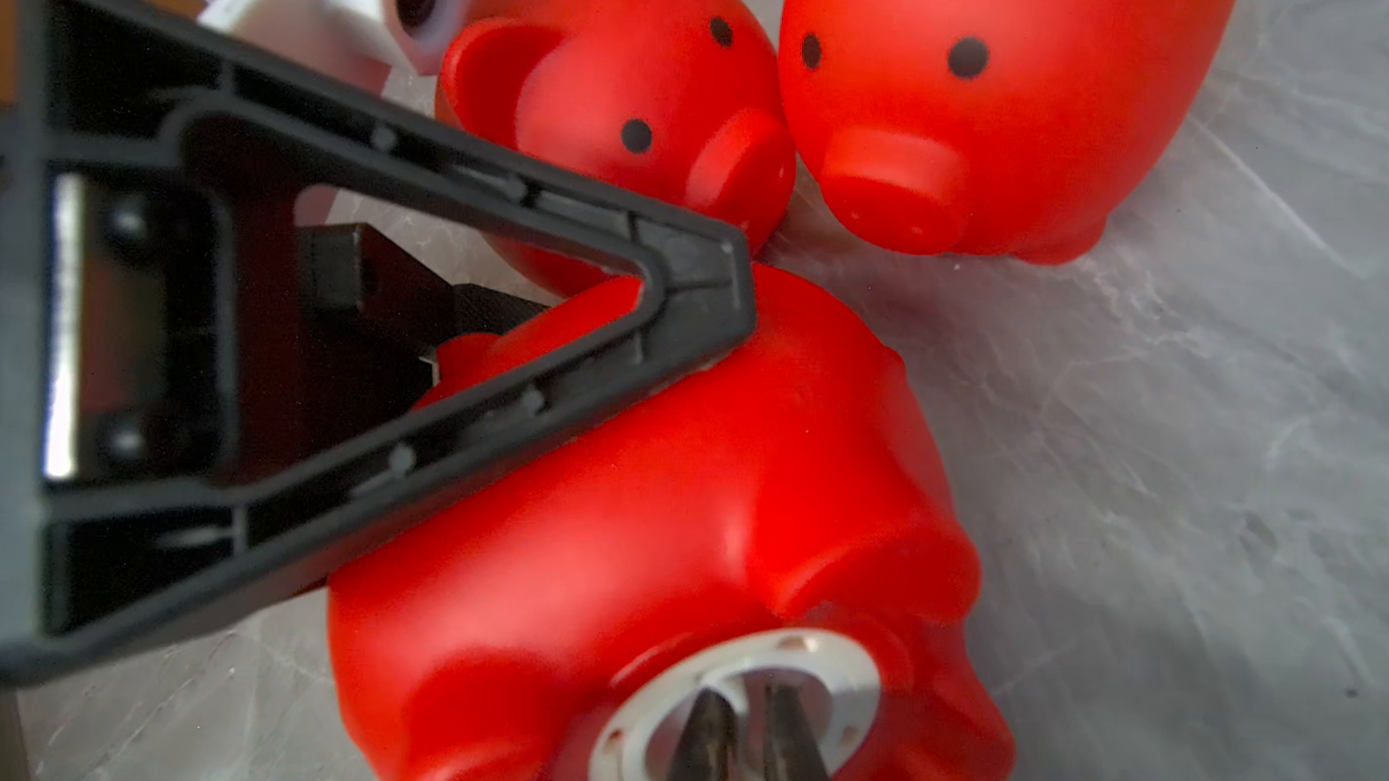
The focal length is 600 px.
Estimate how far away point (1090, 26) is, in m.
0.110
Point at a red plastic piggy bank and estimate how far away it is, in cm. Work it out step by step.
Location: (730, 545)
Edge pixels: (341, 712), (953, 516)
Size in pixels = √((953 - 341)² + (712 - 516)²) = 643 px
Actual size ≈ 8.7 cm
Depth = focal length × actual size / size in pixels = 600 × 8.7 / 643 = 8.1 cm
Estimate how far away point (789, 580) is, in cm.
7.0
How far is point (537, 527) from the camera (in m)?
0.077
